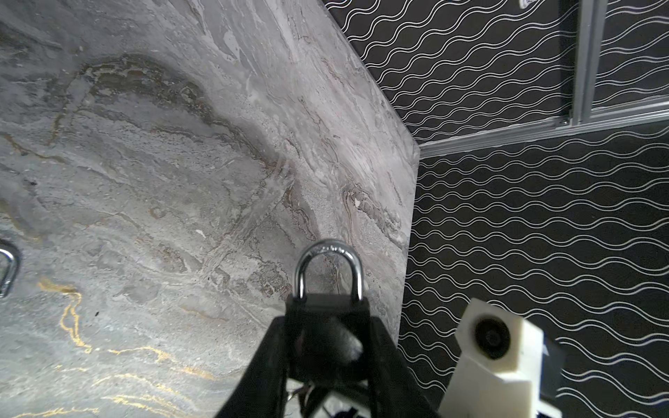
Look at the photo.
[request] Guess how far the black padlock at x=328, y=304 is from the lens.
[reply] 8.7 cm from the camera.
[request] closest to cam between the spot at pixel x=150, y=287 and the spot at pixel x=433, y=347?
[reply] Closer: the spot at pixel x=150, y=287
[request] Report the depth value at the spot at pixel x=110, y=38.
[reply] It's roughly 23.4 cm from the lens.
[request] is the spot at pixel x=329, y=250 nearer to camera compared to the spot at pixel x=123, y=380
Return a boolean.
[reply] true
